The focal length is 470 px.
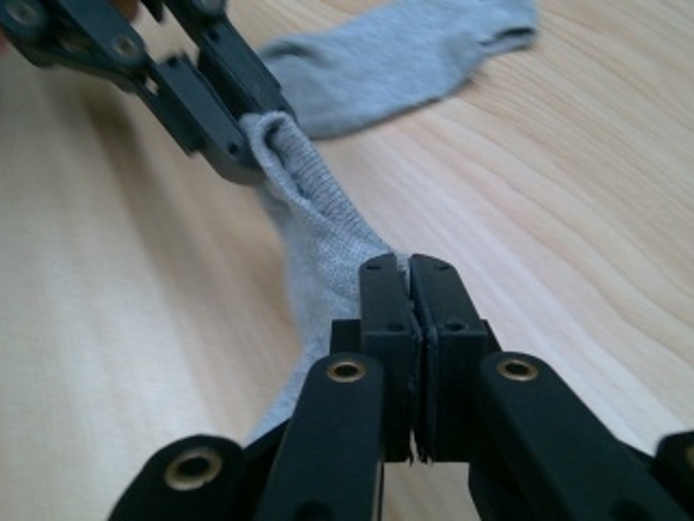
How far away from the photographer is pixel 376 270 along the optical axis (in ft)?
0.323

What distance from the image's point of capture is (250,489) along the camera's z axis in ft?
0.192

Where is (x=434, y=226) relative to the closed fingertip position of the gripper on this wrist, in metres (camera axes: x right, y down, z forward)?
(0.023, -0.021, 0.084)

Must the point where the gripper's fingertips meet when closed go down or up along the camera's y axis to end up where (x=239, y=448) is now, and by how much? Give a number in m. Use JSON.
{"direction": "down", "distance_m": 0.017}

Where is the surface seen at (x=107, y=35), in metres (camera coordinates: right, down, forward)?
(-0.066, -0.062, 0.132)

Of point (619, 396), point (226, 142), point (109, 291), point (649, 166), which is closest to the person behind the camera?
point (226, 142)

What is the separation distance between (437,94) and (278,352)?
0.499ft

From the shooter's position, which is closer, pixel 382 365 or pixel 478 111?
pixel 382 365

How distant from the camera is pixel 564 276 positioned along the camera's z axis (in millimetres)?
180

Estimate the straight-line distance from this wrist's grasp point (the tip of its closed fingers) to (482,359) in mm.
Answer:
42

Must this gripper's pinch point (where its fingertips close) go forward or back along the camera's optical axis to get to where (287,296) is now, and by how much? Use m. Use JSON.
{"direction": "forward", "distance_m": 0.068}

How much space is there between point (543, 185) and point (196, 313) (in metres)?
0.155

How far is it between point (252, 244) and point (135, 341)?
0.057 metres

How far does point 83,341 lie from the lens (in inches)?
6.88

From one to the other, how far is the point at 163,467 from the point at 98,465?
11.8 cm

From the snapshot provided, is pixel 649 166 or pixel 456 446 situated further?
pixel 649 166

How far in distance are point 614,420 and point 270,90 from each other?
0.150 meters

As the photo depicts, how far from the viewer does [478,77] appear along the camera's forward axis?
0.811ft

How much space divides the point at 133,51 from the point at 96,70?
13 mm

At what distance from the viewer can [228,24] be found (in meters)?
0.141

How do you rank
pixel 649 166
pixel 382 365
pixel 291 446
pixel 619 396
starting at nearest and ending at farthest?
pixel 291 446, pixel 382 365, pixel 619 396, pixel 649 166

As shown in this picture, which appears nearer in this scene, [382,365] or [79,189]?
[382,365]

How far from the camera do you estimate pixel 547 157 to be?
214 millimetres

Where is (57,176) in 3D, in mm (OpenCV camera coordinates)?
(-132, -38, 220)

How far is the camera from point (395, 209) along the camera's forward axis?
20.2cm

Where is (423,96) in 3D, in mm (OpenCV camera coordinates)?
(39, -82, 235)

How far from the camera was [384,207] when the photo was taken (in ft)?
0.664
